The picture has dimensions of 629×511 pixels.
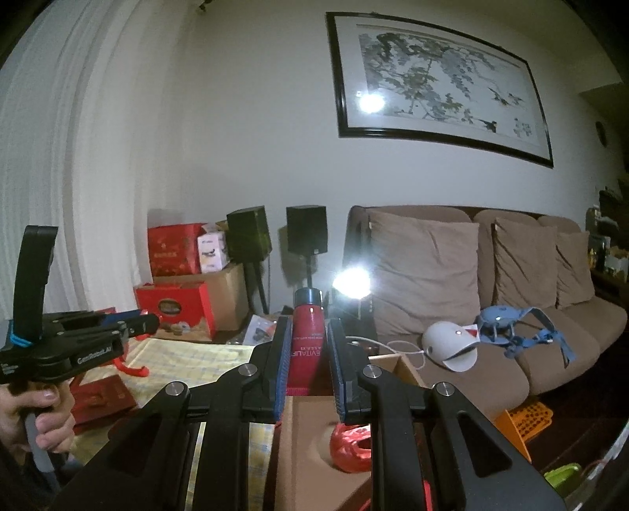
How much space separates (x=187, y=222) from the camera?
129.1 centimetres

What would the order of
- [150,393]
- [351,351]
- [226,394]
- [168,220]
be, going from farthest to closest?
[168,220] → [150,393] → [351,351] → [226,394]

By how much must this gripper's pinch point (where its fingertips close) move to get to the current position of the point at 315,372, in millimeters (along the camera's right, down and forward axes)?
(2, 15, -27)

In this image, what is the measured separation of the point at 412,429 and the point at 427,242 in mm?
1037

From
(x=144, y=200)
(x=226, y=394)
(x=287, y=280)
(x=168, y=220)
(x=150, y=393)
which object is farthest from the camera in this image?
(x=287, y=280)

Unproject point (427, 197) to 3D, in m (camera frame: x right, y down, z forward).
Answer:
(0.652, -0.348, 1.182)

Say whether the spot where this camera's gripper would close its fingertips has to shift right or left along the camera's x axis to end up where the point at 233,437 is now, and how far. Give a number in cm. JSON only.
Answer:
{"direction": "left", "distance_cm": 2.1}

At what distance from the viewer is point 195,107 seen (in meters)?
1.148

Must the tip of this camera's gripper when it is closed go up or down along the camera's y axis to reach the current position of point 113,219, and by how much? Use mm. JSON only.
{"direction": "up", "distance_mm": 187}

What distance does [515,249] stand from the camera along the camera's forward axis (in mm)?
900

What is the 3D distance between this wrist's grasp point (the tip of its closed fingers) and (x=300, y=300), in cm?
1.6

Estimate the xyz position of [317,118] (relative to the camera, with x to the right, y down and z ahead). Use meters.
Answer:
(0.049, -0.764, 1.143)

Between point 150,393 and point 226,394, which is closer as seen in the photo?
point 226,394

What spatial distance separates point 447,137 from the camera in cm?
109.4

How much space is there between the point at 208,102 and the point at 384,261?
4.383ft

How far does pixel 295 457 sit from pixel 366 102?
4.853 ft

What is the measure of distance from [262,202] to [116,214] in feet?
2.502

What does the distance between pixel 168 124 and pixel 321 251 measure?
42.37 inches

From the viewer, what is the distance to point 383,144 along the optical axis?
1.145 m

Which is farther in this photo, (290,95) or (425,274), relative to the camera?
(290,95)

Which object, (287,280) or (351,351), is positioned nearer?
(351,351)

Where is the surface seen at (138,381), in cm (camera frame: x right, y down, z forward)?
(-37.8, 26.8, 39.1)

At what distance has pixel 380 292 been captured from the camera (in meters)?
0.930

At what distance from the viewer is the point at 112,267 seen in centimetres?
66.1

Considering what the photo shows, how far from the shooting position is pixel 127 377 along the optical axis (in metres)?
0.397

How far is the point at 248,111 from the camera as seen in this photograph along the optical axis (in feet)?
3.774

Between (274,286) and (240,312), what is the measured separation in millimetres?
334
